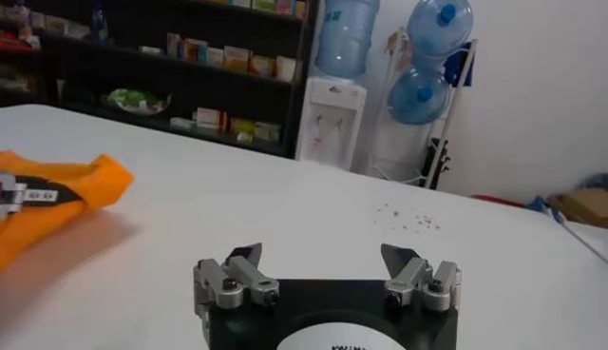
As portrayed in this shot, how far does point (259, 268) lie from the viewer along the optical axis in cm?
35.4

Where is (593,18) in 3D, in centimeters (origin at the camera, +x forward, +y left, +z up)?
(153.9, -140.2, 78.3)

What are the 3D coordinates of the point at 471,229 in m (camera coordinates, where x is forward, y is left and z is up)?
(0.530, -0.278, -0.086)

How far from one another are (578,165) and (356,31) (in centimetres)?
149.8

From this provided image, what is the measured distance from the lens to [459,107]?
1.773 m

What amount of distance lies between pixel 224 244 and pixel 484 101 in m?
1.814

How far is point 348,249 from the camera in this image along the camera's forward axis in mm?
417

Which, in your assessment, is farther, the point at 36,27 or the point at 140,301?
the point at 36,27

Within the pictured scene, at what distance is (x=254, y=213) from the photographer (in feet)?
1.511

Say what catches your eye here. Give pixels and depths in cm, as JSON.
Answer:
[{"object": "shirt", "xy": [110, 182], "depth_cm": 34.4}]

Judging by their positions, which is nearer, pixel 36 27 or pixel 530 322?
pixel 530 322

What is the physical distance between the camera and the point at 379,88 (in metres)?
1.787

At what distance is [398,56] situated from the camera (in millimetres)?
1455

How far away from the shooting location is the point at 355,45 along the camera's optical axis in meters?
1.468

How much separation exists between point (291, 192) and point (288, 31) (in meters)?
1.452

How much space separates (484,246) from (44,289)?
1.800 feet

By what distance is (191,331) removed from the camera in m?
0.268

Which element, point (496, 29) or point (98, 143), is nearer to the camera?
point (98, 143)
